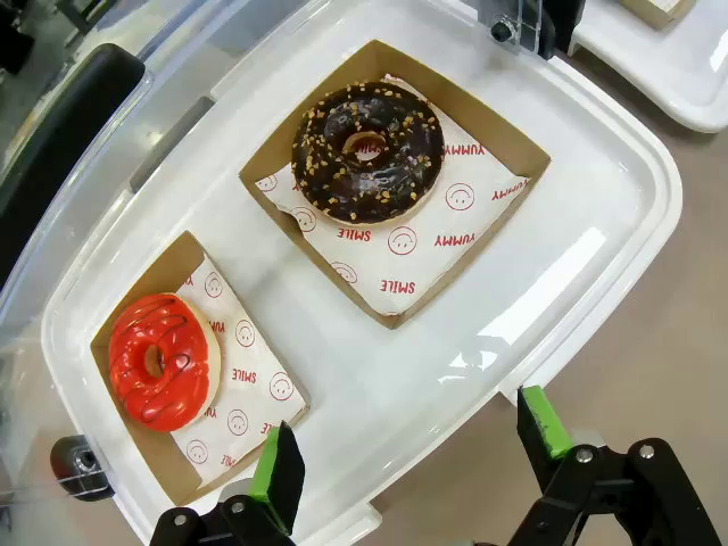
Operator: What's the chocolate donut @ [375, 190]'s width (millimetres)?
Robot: 89 millimetres
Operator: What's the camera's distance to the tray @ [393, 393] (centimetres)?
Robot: 23.3 centimetres
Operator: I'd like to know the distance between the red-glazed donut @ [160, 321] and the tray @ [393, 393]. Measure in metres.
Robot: 0.146 metres
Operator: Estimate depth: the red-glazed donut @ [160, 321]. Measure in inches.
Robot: 9.2 inches
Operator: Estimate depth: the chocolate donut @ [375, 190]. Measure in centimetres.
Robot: 22.6 centimetres
